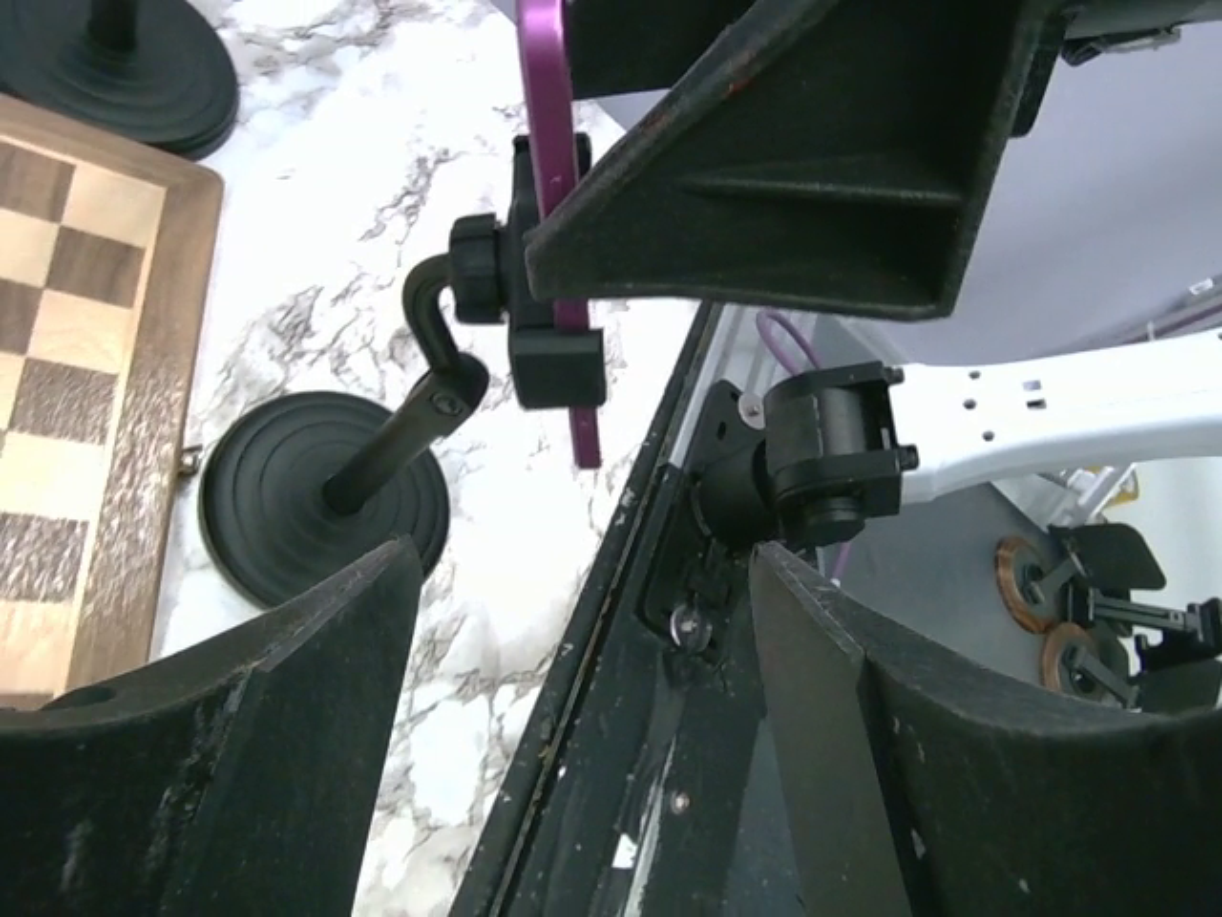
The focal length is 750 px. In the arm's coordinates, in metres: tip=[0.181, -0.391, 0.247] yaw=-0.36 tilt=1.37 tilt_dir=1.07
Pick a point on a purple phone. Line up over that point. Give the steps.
Purple phone: at (558, 186)
Spot straight below the gripper: (296, 706)
Error right in the picture: about -0.024 m (measured in the arm's xy plane; from this camera angle, the point appears right of the landing spot)
Error up in the picture: about 0.064 m
Picture right, in the arm's axes = (cos(yaw), sin(yaw)) = (cos(-0.36), sin(-0.36)) = (0.936, -0.352)
Picture up, in the arm's axes = (-sin(yaw), cos(yaw)) = (0.352, 0.936)
Move = error right * picture right + error up * picture up = -0.024 * (0.936, -0.352) + 0.064 * (0.352, 0.936) = (0.000, 0.068) m
Target = tip + move = (0.181, -0.391) + (0.000, 0.068) = (0.181, -0.323) m
Distance to move = sqrt(0.000^2 + 0.068^2) = 0.068 m
Lined up before the move (within 0.02 m)? 0.068 >= 0.02, so no
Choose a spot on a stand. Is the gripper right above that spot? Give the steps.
Stand: at (325, 476)
Spot straight below the gripper: (296, 706)
Error right in the picture: about -0.009 m (measured in the arm's xy plane; from this camera angle, the point appears right of the landing spot)
Error up in the picture: about 0.099 m
Picture right, in the arm's axes = (cos(yaw), sin(yaw)) = (cos(-0.36), sin(-0.36)) = (0.936, -0.352)
Picture up, in the arm's axes = (-sin(yaw), cos(yaw)) = (0.352, 0.936)
Move = error right * picture right + error up * picture up = -0.009 * (0.936, -0.352) + 0.099 * (0.352, 0.936) = (0.026, 0.096) m
Target = tip + move = (0.181, -0.391) + (0.026, 0.096) = (0.207, -0.295) m
Distance to move = sqrt(0.026^2 + 0.096^2) = 0.099 m
Lined up (within 0.02 m)? 0.099 >= 0.02, so no
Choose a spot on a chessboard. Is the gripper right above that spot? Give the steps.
Chessboard: at (107, 220)
Spot straight below the gripper: (296, 706)
Error right in the picture: about -0.118 m
Error up in the picture: about 0.184 m
Picture right, in the arm's axes = (cos(yaw), sin(yaw)) = (cos(-0.36), sin(-0.36)) = (0.936, -0.352)
Picture up, in the arm's axes = (-sin(yaw), cos(yaw)) = (0.352, 0.936)
Move = error right * picture right + error up * picture up = -0.118 * (0.936, -0.352) + 0.184 * (0.352, 0.936) = (-0.046, 0.214) m
Target = tip + move = (0.181, -0.391) + (-0.046, 0.214) = (0.135, -0.177) m
Distance to move = sqrt((-0.046)^2 + 0.214^2) = 0.219 m
Lined up (within 0.02 m)? 0.219 >= 0.02, so no
